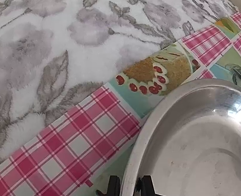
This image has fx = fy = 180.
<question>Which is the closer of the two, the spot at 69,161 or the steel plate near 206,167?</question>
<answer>The spot at 69,161</answer>
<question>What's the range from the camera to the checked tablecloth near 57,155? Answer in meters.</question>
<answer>0.12 m</answer>
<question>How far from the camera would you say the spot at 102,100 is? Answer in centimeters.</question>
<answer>15 cm</answer>
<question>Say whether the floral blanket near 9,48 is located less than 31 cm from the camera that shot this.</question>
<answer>Yes</answer>
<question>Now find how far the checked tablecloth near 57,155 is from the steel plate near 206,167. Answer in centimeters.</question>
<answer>13 cm</answer>
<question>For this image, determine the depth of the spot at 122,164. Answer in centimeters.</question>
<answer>13 cm</answer>
